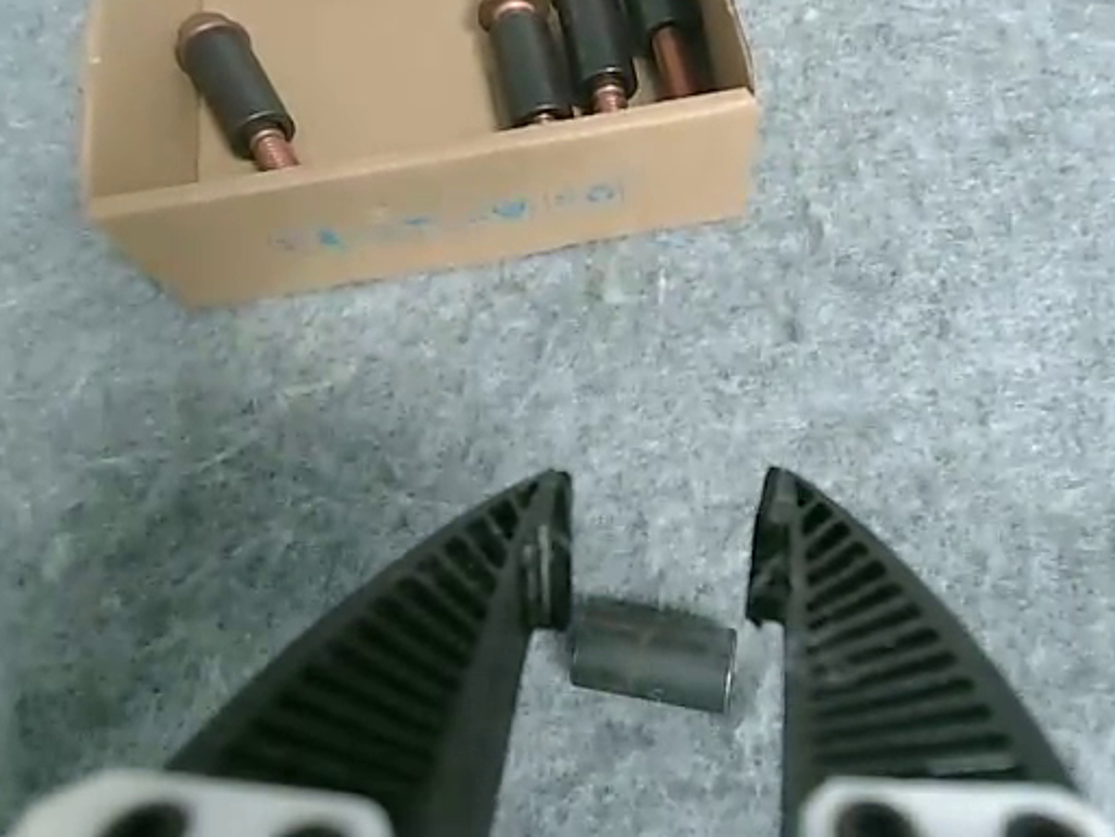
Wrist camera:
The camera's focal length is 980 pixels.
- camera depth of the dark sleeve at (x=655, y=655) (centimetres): 21
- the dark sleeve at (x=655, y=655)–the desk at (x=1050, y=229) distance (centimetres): 15
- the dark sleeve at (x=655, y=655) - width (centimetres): 2
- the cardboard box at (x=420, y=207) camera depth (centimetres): 23
